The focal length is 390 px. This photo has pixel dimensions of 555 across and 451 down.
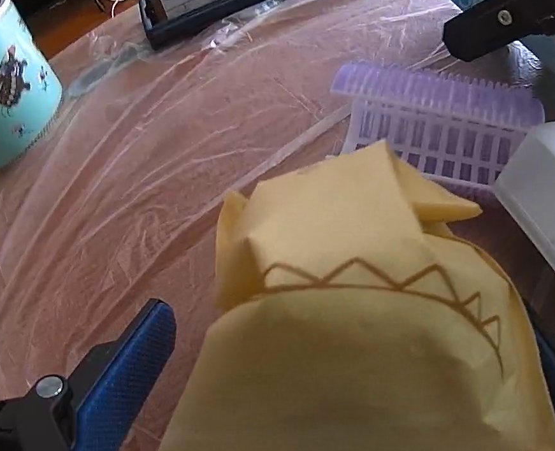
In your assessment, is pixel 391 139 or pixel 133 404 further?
pixel 391 139

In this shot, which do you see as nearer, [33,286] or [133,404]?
[133,404]

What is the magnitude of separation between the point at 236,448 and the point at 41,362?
0.379ft

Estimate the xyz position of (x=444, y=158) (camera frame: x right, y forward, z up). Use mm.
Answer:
(57, 124, 23)

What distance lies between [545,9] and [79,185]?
0.207m

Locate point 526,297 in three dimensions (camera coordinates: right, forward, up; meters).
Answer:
(0.081, 0.109, -0.025)

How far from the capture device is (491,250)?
120 mm

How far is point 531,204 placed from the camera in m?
0.086

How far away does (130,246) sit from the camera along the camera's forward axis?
15.3 cm

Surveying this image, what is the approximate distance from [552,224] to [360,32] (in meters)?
0.156

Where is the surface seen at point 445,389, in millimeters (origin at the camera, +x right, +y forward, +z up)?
(26, 56, -27)

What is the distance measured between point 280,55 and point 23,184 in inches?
6.40

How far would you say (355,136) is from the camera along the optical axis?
0.440 ft

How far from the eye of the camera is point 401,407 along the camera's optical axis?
5.8cm

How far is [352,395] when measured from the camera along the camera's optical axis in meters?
0.060

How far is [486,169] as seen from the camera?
0.391ft

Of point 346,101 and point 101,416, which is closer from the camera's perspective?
point 101,416

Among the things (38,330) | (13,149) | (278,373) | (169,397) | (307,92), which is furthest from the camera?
(13,149)

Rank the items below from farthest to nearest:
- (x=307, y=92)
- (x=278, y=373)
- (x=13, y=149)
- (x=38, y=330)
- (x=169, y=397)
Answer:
(x=13, y=149) > (x=307, y=92) > (x=38, y=330) > (x=169, y=397) > (x=278, y=373)

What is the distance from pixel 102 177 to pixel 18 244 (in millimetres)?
59

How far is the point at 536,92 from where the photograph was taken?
0.493 feet

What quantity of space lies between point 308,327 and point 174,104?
0.533 ft

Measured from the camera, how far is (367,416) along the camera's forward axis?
2.34 inches
